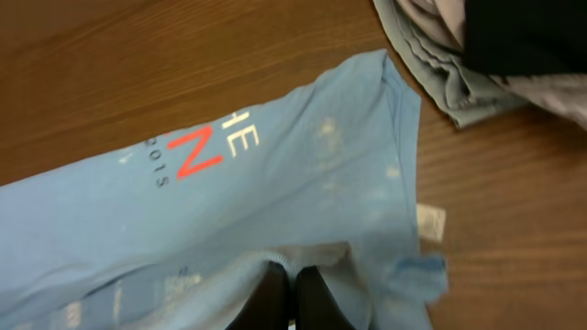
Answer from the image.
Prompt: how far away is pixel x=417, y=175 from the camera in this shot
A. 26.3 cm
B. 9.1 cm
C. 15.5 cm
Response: A

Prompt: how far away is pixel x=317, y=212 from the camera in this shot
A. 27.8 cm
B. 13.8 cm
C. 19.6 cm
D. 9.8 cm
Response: A

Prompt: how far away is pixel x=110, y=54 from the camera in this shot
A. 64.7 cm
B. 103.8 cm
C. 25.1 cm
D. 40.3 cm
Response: D

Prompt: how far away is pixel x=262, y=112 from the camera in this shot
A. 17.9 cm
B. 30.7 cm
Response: B

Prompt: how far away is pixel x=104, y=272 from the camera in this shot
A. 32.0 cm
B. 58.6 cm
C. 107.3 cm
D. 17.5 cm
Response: A

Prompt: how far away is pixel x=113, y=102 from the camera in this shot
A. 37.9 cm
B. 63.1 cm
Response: A

